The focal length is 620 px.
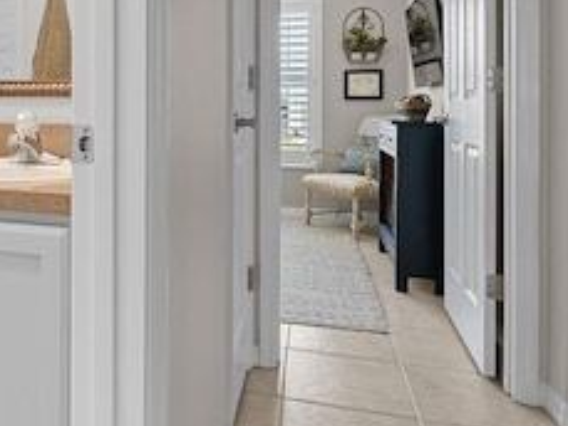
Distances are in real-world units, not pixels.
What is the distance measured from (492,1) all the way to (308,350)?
1500 millimetres

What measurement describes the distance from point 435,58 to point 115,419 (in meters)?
3.27

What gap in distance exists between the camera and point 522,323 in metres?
2.43

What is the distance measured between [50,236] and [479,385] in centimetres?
192

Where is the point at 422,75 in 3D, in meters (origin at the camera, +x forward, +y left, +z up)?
(4.32, -0.83, 0.92)

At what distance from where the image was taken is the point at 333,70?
579 cm

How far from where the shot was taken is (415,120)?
3.68m

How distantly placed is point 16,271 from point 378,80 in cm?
497

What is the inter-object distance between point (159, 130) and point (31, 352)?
52 centimetres

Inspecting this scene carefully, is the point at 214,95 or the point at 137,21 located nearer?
the point at 137,21

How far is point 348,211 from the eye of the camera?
567 cm

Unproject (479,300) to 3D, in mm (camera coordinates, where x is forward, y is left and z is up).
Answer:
(2644, -662, -296)

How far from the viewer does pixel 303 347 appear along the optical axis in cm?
275

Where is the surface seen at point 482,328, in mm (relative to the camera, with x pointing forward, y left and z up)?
(2625, -659, -390)

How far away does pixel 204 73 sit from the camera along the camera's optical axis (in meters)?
1.32

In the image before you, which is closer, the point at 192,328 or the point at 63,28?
the point at 192,328

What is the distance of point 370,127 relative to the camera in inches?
217

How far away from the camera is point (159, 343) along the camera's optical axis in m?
0.99

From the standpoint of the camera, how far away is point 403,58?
5.67 m

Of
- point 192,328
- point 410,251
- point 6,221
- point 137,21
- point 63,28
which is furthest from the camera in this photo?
point 410,251

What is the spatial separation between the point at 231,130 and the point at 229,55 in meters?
0.25

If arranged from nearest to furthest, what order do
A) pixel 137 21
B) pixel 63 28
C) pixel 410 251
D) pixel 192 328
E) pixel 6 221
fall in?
pixel 137 21 < pixel 6 221 < pixel 192 328 < pixel 63 28 < pixel 410 251
